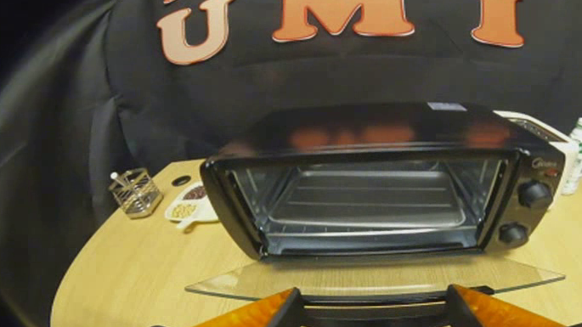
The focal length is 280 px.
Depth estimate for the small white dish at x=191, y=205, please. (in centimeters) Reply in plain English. The small white dish at x=191, y=205 lies at roughly 56.9 cm from the camera.
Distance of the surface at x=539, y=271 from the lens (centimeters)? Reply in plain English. Relative to the camera, the surface at x=539, y=271 sits at a depth of 23.1 cm.
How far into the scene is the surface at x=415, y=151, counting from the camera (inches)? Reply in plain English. Relative to the camera, the surface at x=415, y=151 sits at a depth of 8.9 in.
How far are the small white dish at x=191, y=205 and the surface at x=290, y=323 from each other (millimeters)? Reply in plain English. Straight-line distance, the small white dish at x=191, y=205 to the surface at x=290, y=323: 498 mm.
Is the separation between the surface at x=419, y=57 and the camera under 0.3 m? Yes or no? No.
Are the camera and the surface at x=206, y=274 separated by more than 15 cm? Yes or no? Yes.
